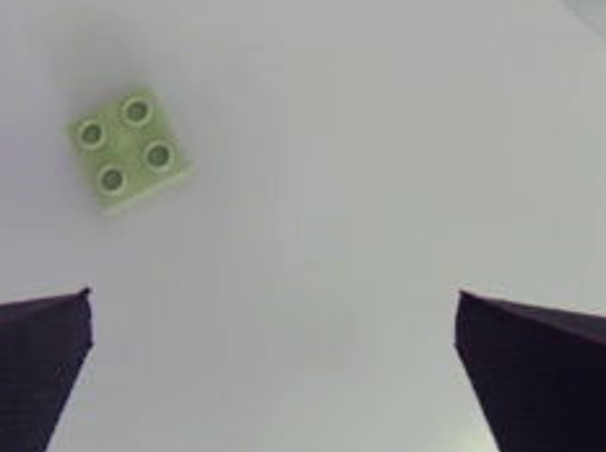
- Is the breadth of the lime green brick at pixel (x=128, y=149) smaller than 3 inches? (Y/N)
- Y.
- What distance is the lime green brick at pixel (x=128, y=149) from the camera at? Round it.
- 7 inches.
